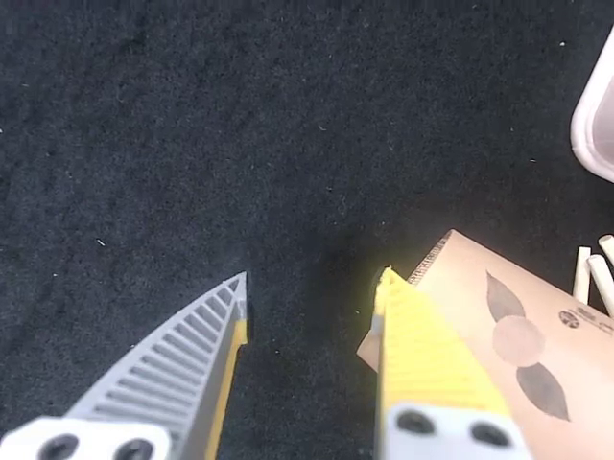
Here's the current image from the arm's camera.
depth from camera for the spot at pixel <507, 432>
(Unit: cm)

Approx. 8 centimetres.

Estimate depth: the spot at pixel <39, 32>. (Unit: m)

Approx. 0.15 metres.

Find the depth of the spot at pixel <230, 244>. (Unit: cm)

Approx. 17 centimetres.

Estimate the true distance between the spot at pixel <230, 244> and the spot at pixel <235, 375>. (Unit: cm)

Approx. 5 centimetres.

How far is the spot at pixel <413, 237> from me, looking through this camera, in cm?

Approx. 17 centimetres.

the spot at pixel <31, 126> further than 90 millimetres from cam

Yes.

